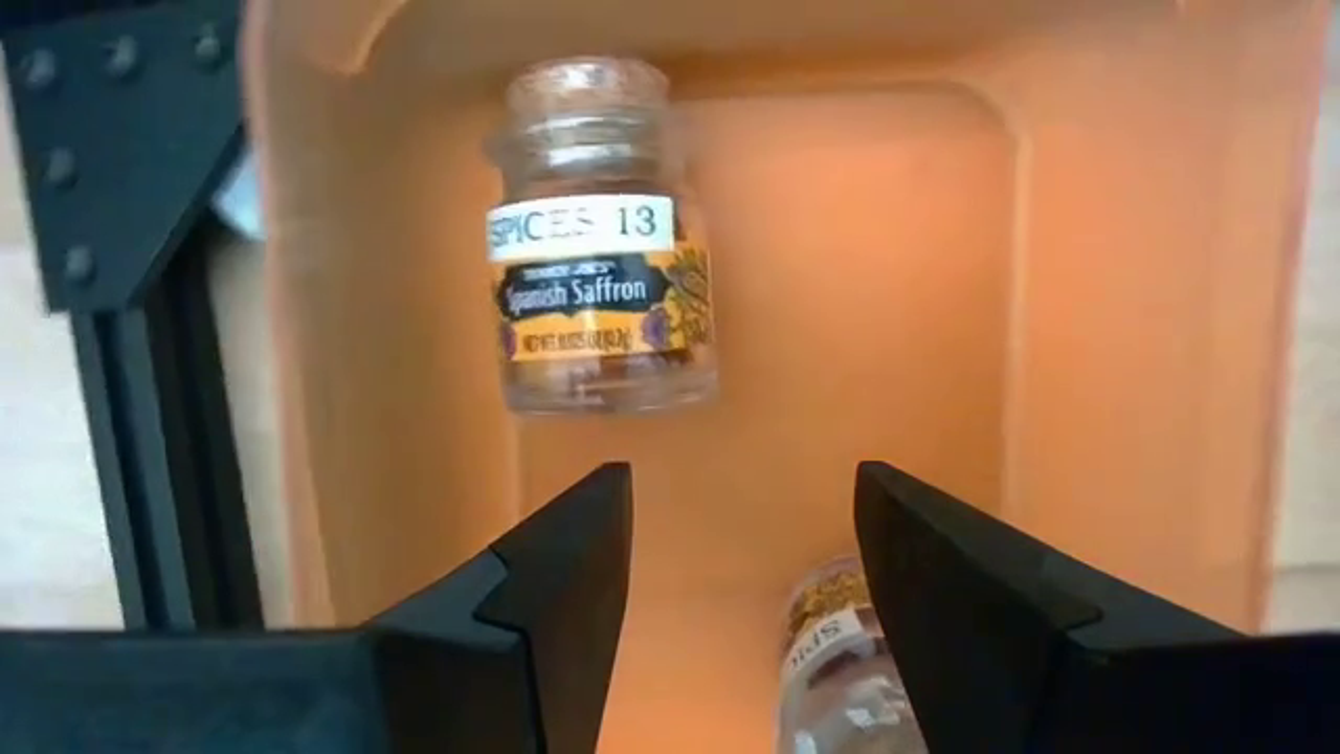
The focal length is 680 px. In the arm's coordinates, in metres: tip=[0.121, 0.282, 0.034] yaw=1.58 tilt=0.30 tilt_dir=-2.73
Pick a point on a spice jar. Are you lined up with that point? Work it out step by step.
Spice jar: at (597, 252)
Where the gripper would land: (745, 454)
Error right in the picture: about -0.024 m
Error up in the picture: about 0.041 m
Picture right, in the arm's axes = (cos(yaw), sin(yaw)) = (cos(1.58), sin(1.58)) = (-0.009, 1.000)
Picture up, in the arm's axes = (-sin(yaw), cos(yaw)) = (-1.000, -0.009)
Move = error right * picture right + error up * picture up = -0.024 * (-0.009, 1.000) + 0.041 * (-1.000, -0.009) = (-0.041, -0.024) m
Goal = tip + move = (0.121, 0.282) + (-0.041, -0.024) = (0.080, 0.258) m
Length of the move = sqrt((-0.041)^2 + (-0.024)^2) = 0.048 m
Lined up (within 0.02 m)? 0.048 >= 0.02, so no
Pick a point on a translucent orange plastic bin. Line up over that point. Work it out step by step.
Translucent orange plastic bin: at (1001, 170)
Where the gripper would land: (745, 454)
Error right in the picture: about 0.053 m
Error up in the picture: about 0.061 m
Picture right, in the arm's axes = (cos(yaw), sin(yaw)) = (cos(1.58), sin(1.58)) = (-0.009, 1.000)
Picture up, in the arm's axes = (-sin(yaw), cos(yaw)) = (-1.000, -0.009)
Move = error right * picture right + error up * picture up = 0.053 * (-0.009, 1.000) + 0.061 * (-1.000, -0.009) = (-0.061, 0.052) m
Goal = tip + move = (0.121, 0.282) + (-0.061, 0.052) = (0.060, 0.334) m
Length of the move = sqrt((-0.061)^2 + 0.052^2) = 0.080 m
Lined up already (within 0.02 m)? 0.080 >= 0.02, so no
